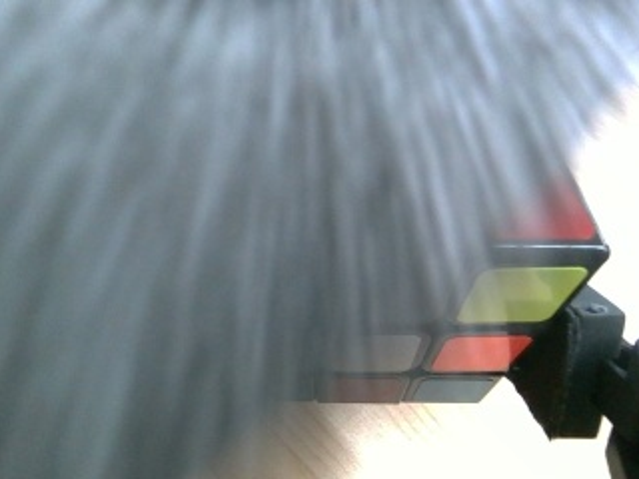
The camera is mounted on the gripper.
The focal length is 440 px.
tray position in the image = No tray visible.
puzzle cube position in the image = (520, 294)
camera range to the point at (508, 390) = 6.8 in.
